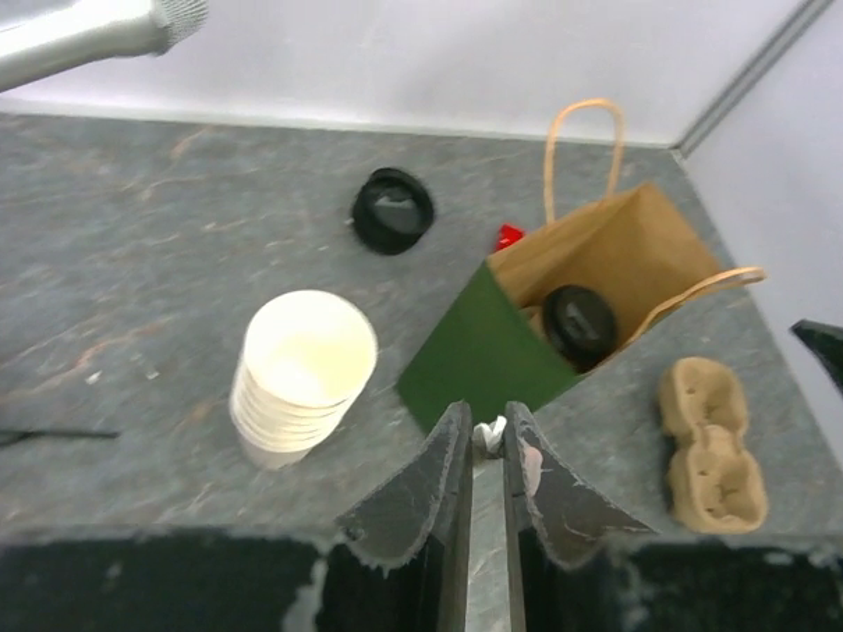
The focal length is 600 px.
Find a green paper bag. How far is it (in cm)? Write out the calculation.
Location: (622, 249)
Endpoints: (413, 415), (663, 194)
Apparent size = √((663 − 413)² + (415 − 194)²) = 334 px
Real size ≈ 33.6 cm
Distance = focal length × real size / apparent size = 600 × 33.6 / 334 = 60.4 cm
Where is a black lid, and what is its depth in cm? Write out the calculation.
Location: (392, 202)
Endpoints: (364, 241), (418, 181)
Apparent size = √((418 − 364)² + (241 − 181)²) = 81 px
Real size ≈ 10.2 cm
Distance = focal length × real size / apparent size = 600 × 10.2 / 81 = 75.6 cm
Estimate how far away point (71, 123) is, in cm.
65.7
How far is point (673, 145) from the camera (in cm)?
111.9
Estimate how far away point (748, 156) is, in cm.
101.6
